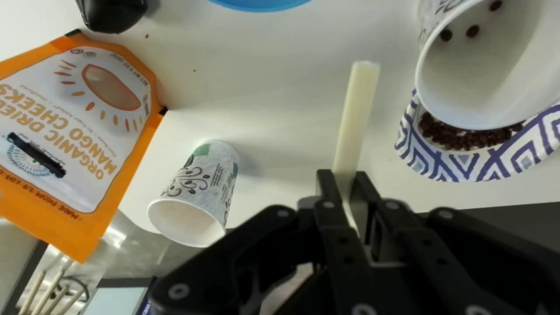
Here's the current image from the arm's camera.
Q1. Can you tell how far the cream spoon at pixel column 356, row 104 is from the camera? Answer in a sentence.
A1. The distance between the camera and the cream spoon at pixel column 356, row 104 comes out to 157 millimetres.

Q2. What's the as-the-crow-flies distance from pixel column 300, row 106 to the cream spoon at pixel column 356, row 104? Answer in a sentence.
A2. Pixel column 300, row 106 and the cream spoon at pixel column 356, row 104 are 206 millimetres apart.

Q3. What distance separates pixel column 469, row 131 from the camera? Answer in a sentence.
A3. In camera coordinates, pixel column 469, row 131 has a depth of 339 millimetres.

